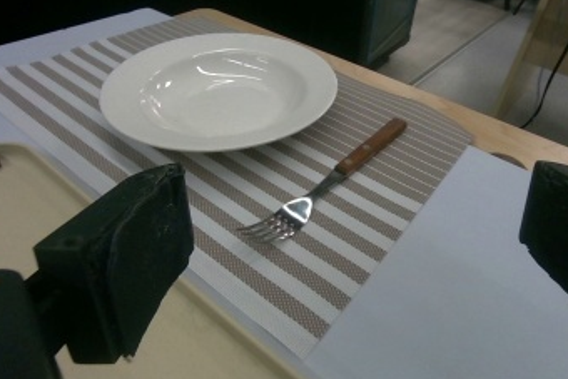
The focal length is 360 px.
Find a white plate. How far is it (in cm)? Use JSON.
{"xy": [219, 85], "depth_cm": 38.7}
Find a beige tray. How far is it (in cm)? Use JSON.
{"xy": [10, 211], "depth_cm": 25.8}
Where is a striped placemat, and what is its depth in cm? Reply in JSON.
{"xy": [378, 211], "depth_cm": 28.5}
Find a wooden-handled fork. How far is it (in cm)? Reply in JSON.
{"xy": [328, 181], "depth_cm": 29.9}
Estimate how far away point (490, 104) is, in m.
1.782
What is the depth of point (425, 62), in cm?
206.4
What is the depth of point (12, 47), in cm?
43.0
